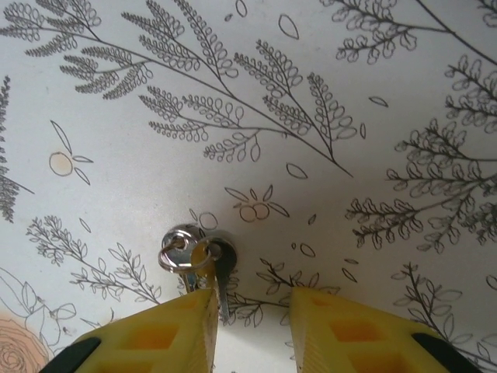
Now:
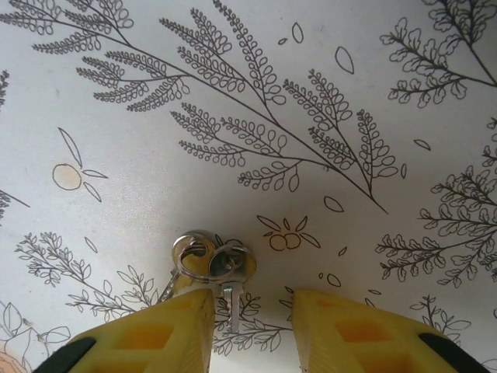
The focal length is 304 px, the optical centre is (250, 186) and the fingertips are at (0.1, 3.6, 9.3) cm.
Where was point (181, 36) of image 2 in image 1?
[140, 26]
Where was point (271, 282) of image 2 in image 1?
[246, 255]
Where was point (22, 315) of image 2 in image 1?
[36, 293]
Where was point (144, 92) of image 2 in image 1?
[115, 80]
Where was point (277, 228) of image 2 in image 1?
[245, 199]
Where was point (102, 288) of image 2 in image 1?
[97, 266]
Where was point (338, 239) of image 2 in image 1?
[306, 207]
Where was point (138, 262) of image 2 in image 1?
[125, 239]
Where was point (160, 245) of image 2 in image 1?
[142, 222]
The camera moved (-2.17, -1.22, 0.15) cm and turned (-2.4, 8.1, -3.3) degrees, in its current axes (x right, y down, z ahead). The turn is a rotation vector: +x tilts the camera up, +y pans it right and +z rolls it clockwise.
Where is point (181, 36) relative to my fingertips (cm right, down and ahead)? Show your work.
Match in image 1: (140, 26)
Lens distortion: small
Without the rotation = (140, 26) rotated by (2.4, -8.1, 3.3) degrees = (96, -10)
Disparity in x = 96 - 181 = -85 px
Pixels from centre = 96 - 250 = -154 px
Depth = (focal length · move right - pixels from centre · move ahead) / disparity = (304 · (-2.17) - (-154) · 0.15) / (-85) = (-659.68 - (-23.1)) / (-85) = -636.58 / (-85) = 7.5 cm
Right of the camera = (x - centre x) · depth / focal length = (181 - 250) · 7.5 / 304 = -1.7 cm
Down from the camera = (y - centre y) · depth / focal length = (36 - 186) · 7.5 / 304 = -3.7 cm
Offset = (right, down, depth) - fingertips = (-1.7, -3.7, 7.5) - (0.1, 3.6, 9.3) = (-1.8, -7.3, -1.8) cm
Would closing now pinch that exact spot? no
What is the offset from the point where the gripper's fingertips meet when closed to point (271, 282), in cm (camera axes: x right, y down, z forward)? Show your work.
Match in image 1: (246, 255)
Lens distortion: small
Without the rotation = (246, 255) rotated by (2.4, -8.1, 3.3) degrees = (199, 241)
Disparity in x = 199 - 271 = -72 px
Pixels from centre = 199 - 250 = -51 px
Depth = (focal length · move right - pixels from centre · move ahead) / disparity = (304 · (-2.17) - (-51) · 0.15) / (-72) = (-659.68 - (-7.65)) / (-72) = -652.03 / (-72) = 9.1 cm
Right of the camera = (x - centre x) · depth / focal length = (271 - 250) · 9.1 / 304 = 0.6 cm
Down from the camera = (y - centre y) · depth / focal length = (282 - 186) · 9.1 / 304 = 2.9 cm
Offset = (right, down, depth) - fingertips = (0.6, 2.9, 9.1) - (0.1, 3.6, 9.3) = (0.5, -0.7, -0.2) cm
Would closing now pinch that exact spot? yes
